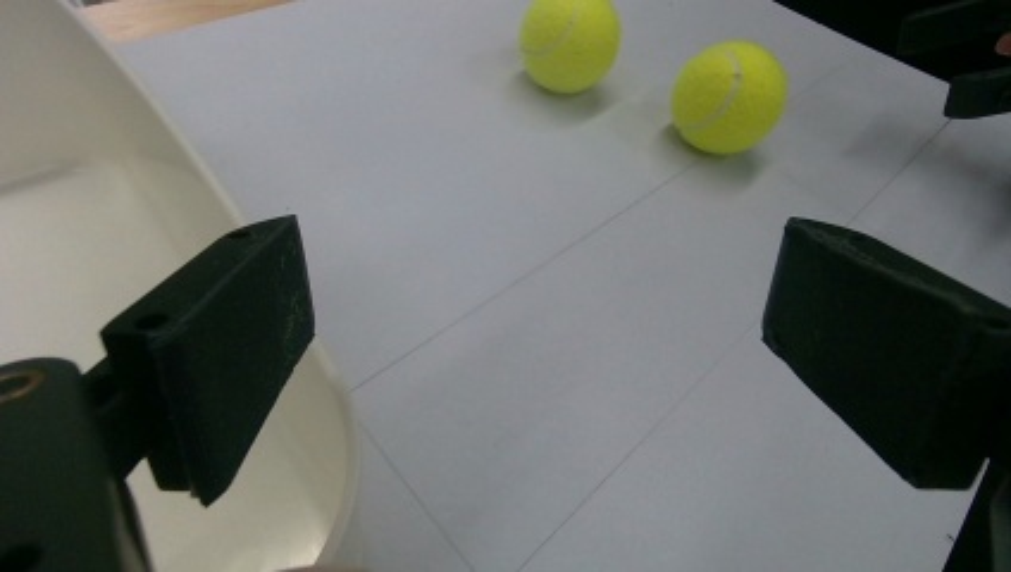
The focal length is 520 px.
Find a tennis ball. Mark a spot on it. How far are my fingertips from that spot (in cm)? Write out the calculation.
Where the fingertips would meet: at (528, 263), depth ≈ 10.8 cm
Tennis ball: at (728, 94), depth ≈ 29.5 cm
Ahead = object depth - fingertip depth = 29.5 - 10.8 = 18.7 cm
Right of the fingertips ≈ 12.3 cm
Down from the fingertips ≈ -10.6 cm
Total distance = √(ahead² + right² + down²) = √(18.7² + 12.3² + (-10.6)²) = 24.8 cm
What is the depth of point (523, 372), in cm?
22.5
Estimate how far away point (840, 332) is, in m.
0.077
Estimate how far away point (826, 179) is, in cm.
34.5
